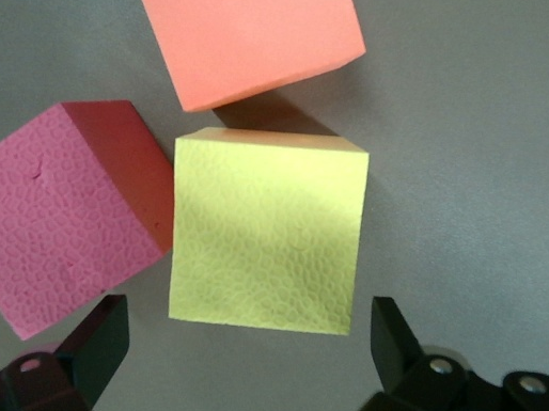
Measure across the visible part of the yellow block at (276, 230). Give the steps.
Physical size ~ 5.8 cm
Endpoints: (175, 223), (358, 237)
Size in the image = sqrt((358 - 175)**2 + (237 - 223)**2) = 184 px
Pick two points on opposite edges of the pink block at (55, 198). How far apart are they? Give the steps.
Physical size ~ 5.9 cm
Endpoints: (13, 133), (113, 286)
Size in the image = sqrt((113 - 13)**2 + (286 - 133)**2) = 183 px
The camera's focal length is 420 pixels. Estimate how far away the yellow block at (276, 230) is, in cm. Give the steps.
Depth = focal length * physical size / size in the image = 420 * 5.8 / 184 = 13.2 cm
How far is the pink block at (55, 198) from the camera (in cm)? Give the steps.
Depth = focal length * physical size / size in the image = 420 * 5.9 / 183 = 13.5 cm
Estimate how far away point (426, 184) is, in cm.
19.0
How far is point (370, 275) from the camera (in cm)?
19.7
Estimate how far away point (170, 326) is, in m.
0.202
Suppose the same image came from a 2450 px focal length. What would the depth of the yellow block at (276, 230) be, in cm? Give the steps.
Depth = focal length * physical size / size in the image = 2450 * 5.8 / 184 = 77.2 cm
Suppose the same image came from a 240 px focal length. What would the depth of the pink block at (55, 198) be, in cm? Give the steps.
Depth = focal length * physical size / size in the image = 240 * 5.9 / 183 = 7.7 cm
